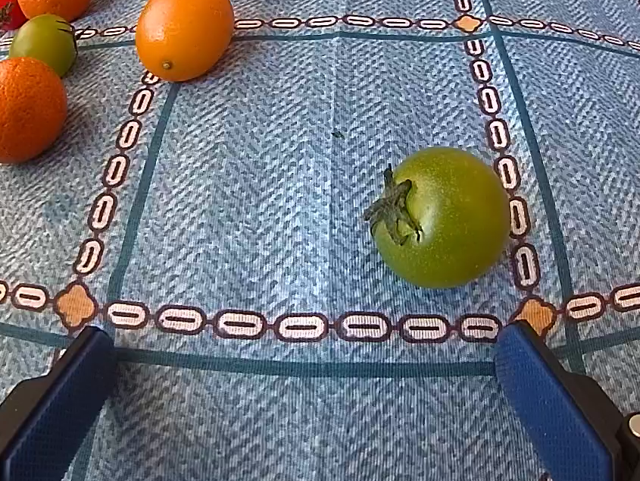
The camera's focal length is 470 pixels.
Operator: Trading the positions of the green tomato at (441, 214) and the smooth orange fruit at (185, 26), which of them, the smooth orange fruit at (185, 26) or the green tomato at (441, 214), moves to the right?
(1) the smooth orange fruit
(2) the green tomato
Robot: 1
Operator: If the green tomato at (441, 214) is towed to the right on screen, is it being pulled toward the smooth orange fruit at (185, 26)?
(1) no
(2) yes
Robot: 1
